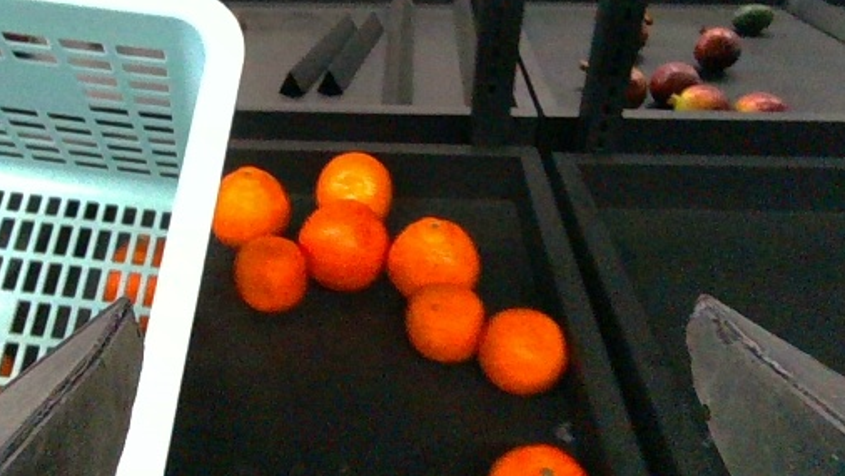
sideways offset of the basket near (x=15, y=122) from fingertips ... Left by 22 centimetres.
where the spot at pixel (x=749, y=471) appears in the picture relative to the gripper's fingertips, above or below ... Below.
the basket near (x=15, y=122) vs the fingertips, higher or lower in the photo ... Higher.
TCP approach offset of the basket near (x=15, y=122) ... 30 centimetres.
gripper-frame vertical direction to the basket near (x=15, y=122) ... Down.
